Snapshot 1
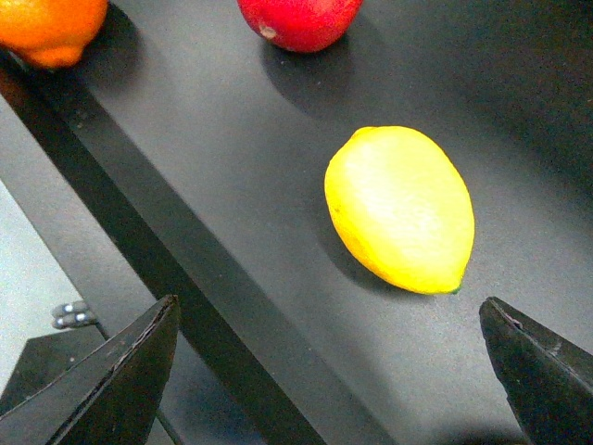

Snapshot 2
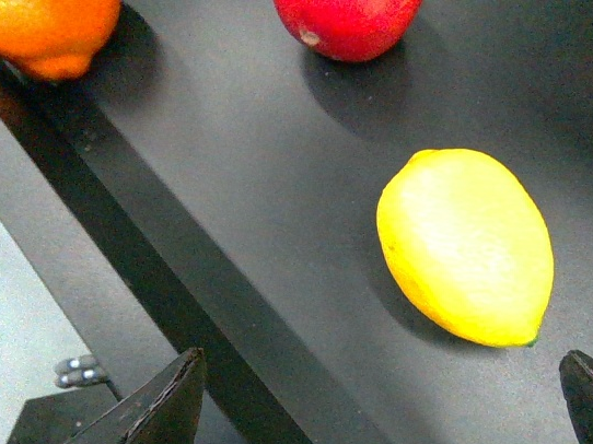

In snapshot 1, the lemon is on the right.
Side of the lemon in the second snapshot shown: right.
